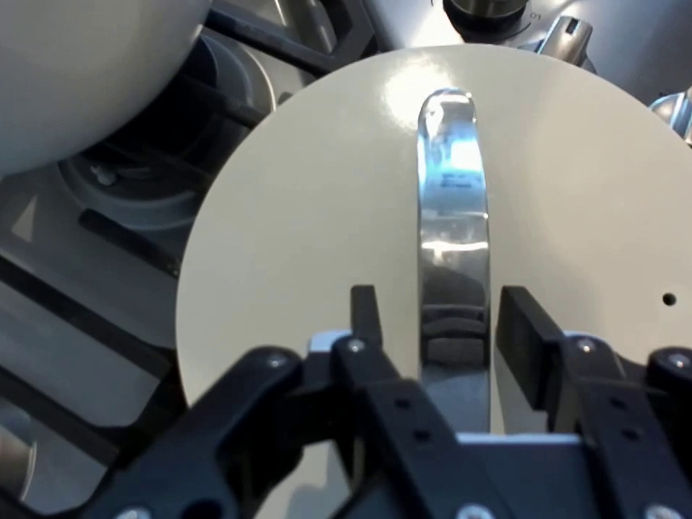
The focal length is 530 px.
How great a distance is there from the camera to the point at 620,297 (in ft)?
0.548

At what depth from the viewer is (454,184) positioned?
150mm

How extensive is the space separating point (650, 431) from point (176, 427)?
0.083m

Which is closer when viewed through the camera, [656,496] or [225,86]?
[656,496]

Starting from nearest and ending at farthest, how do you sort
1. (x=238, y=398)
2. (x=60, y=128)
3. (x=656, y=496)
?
(x=656, y=496), (x=238, y=398), (x=60, y=128)

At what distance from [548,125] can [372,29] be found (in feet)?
0.291

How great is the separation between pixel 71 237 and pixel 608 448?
278 millimetres

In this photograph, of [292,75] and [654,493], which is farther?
[292,75]

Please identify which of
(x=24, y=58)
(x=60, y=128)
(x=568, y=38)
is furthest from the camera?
(x=568, y=38)

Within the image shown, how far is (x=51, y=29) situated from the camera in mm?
152

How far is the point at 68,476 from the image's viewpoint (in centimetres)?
25.5

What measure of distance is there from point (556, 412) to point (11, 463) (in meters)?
0.260

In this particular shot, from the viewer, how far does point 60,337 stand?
272 millimetres

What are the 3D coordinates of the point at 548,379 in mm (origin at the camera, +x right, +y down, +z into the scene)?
(50, 30, 131)

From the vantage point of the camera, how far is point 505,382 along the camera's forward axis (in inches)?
6.21

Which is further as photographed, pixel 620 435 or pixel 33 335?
pixel 33 335

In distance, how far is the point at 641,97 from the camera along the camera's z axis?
0.248 metres

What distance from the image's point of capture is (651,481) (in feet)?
0.249

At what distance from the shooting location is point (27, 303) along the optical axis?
279mm

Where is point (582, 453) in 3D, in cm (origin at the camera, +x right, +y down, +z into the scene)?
(4.1, 3.4, 9.2)

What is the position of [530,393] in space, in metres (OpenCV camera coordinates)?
(0.050, 0.036, 0.143)

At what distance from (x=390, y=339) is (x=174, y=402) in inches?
3.96
